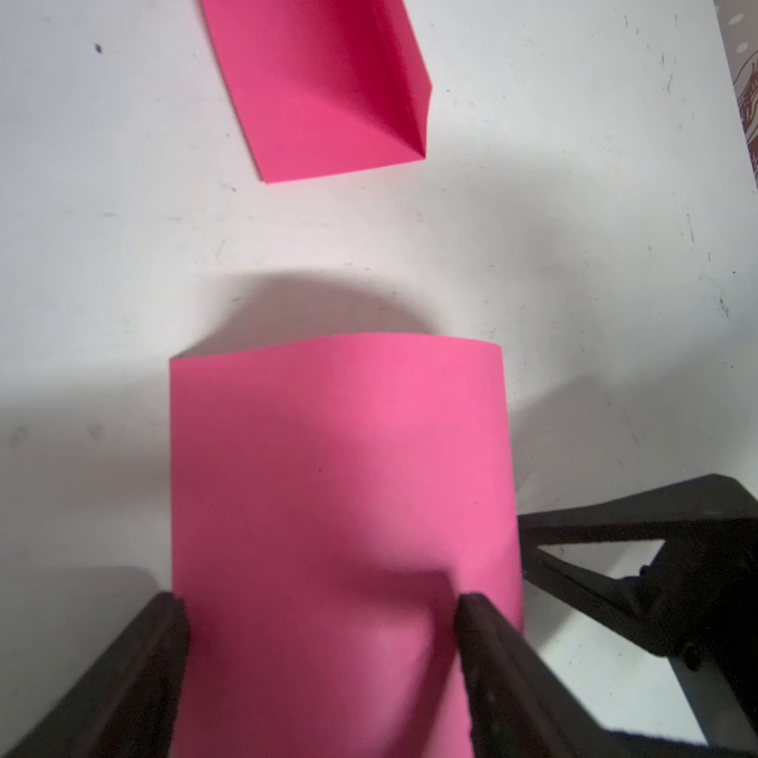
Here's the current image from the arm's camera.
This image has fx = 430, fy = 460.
### According to the camera on the gripper, do we move up or down to point at the pink paper at (347, 514)?
Up.

